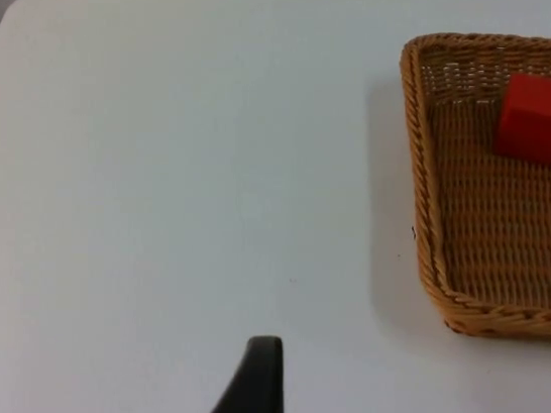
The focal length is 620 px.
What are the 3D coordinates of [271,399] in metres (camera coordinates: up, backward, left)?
(-0.031, -0.099, 0.001)

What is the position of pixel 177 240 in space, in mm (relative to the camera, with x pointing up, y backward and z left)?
(-28, -497, 79)

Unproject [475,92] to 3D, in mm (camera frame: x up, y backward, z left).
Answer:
(106, -580, -186)

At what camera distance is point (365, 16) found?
0.70 metres

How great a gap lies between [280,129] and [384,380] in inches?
10.22

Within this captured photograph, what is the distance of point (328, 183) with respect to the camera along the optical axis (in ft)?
1.75

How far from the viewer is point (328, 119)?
1.932 feet

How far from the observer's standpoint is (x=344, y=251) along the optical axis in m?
0.48

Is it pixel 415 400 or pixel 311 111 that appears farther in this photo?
pixel 311 111

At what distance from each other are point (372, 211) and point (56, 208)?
10.46 inches

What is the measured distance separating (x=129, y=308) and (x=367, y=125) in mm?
276

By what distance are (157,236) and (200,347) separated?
0.355 feet

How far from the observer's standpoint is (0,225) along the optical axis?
20.12 inches

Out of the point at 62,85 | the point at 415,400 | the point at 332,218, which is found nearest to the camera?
the point at 415,400

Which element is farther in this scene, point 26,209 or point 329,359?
point 26,209

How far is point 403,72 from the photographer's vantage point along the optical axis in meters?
0.53

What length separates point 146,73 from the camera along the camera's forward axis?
0.65 meters

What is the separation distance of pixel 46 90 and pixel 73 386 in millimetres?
335

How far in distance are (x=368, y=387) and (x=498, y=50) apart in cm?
32.7

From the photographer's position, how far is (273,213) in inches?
20.23

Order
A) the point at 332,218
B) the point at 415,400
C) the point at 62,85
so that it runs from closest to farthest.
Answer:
the point at 415,400, the point at 332,218, the point at 62,85

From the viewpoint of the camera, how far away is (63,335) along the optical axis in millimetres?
442

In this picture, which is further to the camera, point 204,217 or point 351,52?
point 351,52
